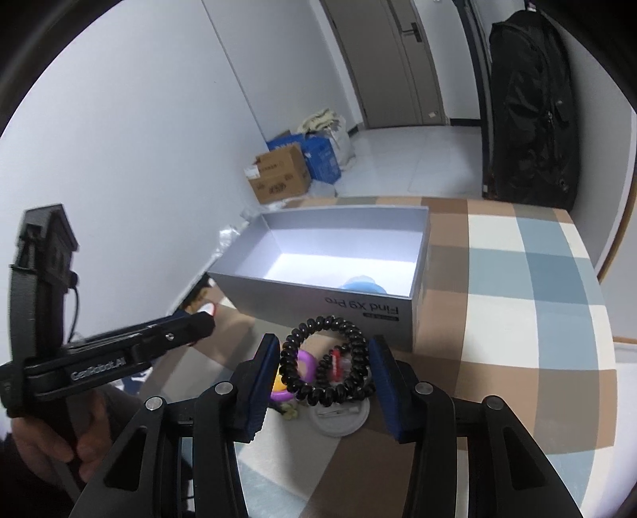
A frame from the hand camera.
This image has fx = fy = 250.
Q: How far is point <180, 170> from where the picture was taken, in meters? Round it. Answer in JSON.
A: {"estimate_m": 0.84}
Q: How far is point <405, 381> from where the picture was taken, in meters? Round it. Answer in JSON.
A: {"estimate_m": 0.08}
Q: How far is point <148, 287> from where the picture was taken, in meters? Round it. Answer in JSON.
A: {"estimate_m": 0.81}
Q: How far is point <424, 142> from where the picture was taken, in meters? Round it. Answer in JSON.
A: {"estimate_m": 1.57}
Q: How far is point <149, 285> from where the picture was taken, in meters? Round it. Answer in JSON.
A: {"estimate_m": 0.81}
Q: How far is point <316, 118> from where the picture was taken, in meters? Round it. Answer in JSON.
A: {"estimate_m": 1.24}
